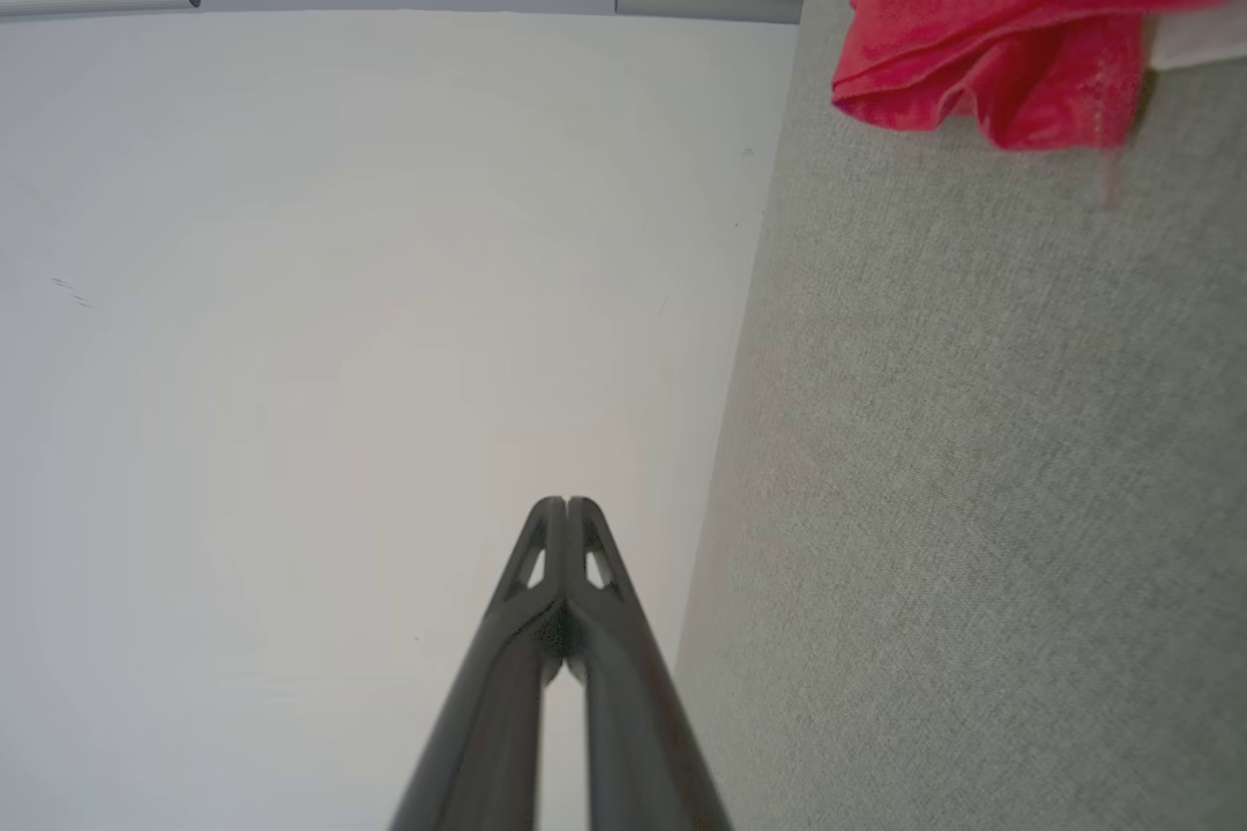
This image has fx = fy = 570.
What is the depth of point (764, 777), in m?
0.307
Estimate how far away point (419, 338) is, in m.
0.581
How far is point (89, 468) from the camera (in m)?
0.613
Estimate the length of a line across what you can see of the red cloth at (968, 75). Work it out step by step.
True size ≈ 7.6 cm
Edge pixels: (835, 75), (1142, 75)
Size in pixels = 1142 - 835 = 307 px
